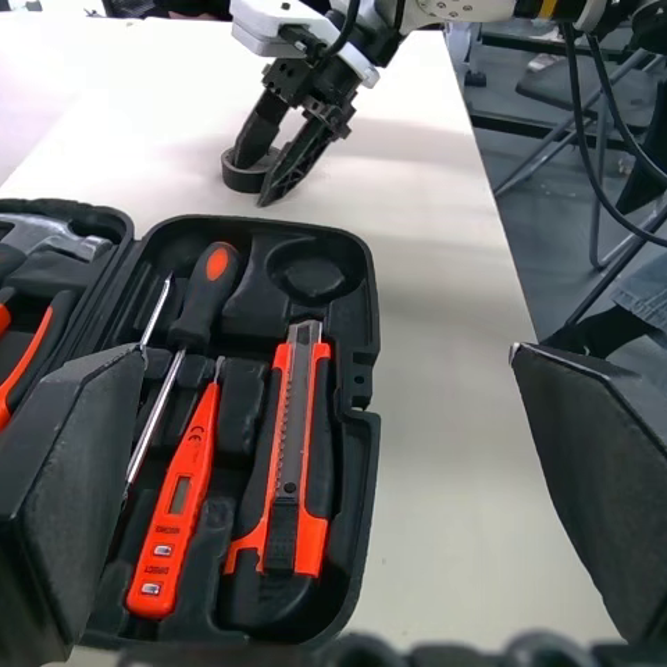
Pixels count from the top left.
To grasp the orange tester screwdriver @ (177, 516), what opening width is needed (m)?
0.018 m
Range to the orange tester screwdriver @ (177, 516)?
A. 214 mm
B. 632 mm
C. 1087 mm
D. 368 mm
A
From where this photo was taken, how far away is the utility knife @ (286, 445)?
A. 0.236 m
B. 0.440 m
A
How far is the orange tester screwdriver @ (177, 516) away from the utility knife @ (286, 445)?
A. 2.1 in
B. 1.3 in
A
